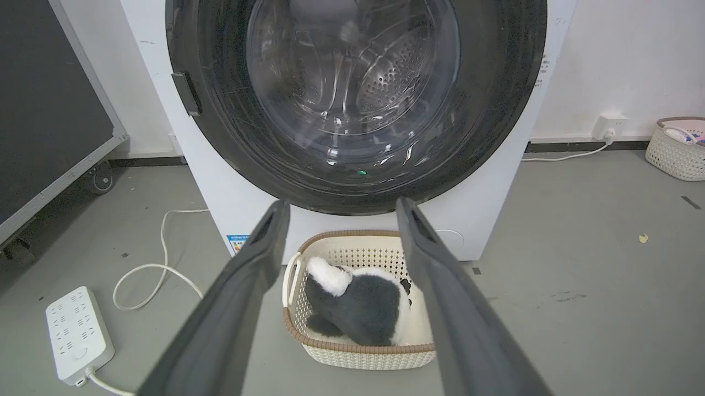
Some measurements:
[request] Which is the far one, pixel (127, 50) or pixel (144, 49)?
[reply] pixel (127, 50)
[request] How far off is pixel (493, 22) from pixel (127, 50) in cm?
[reply] 113.1
[request] How far from the camera would you say pixel (346, 262) is in cm?
[reply] 61.4
[request] Could you estimate how far pixel (493, 22) is from the camera in cm?
[reply] 32.7
[request] What's the 3D distance pixel (436, 38) to pixel (411, 186) in cm?
[reply] 22.7
[request] How much distance separates the camera from pixel (585, 249) in cm?
[reply] 69.9
[request] Is pixel (436, 38) less than 20 cm from the camera? Reply YES or NO.
[reply] NO
[request] How far does the camera sit from pixel (411, 186) in cm?
[reply] 45.3
